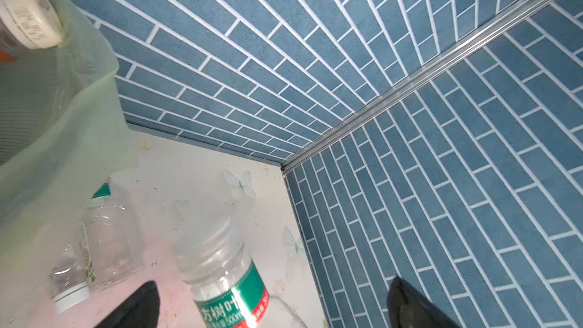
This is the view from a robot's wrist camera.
The in-plane displacement between the gripper axis and the white bottle near (245, 316) amounts to 1.4 centimetres left and 4.9 centimetres down.
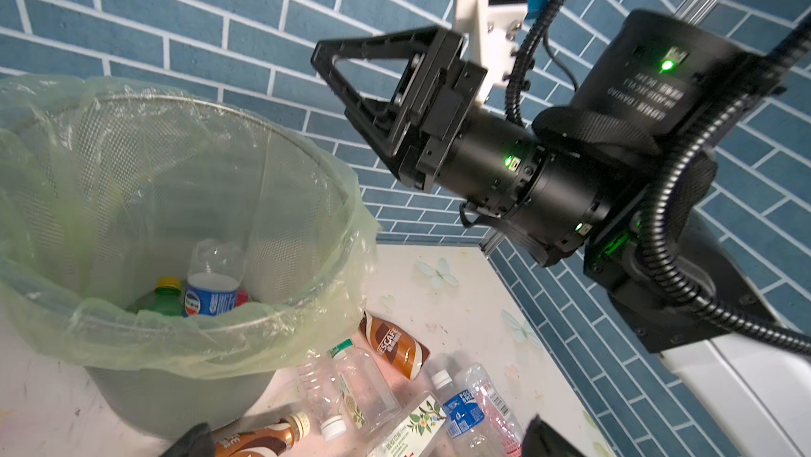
The in-plane displacement between the gripper axis and the brown bottle near (249, 452) amounts to 12.9 centimetres left and 25.8 centimetres down.
